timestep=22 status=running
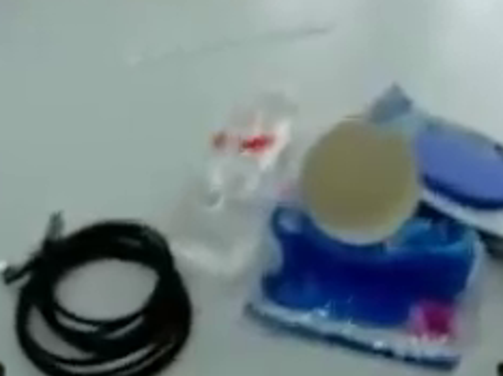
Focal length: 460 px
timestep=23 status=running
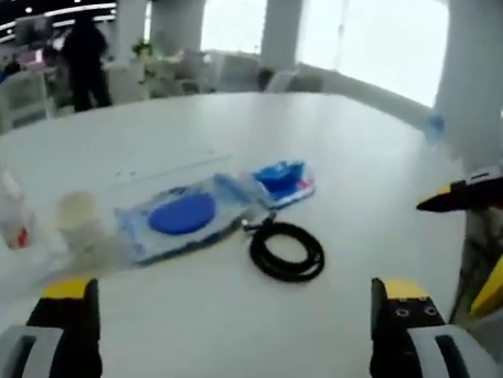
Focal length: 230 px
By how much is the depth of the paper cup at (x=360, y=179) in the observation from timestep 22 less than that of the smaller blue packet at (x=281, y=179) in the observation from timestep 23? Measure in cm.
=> 16.7 centimetres
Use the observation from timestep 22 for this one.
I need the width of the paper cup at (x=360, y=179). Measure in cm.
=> 7.1 centimetres
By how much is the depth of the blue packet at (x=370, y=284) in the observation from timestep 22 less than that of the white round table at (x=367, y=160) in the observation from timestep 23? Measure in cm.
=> 37.7 centimetres
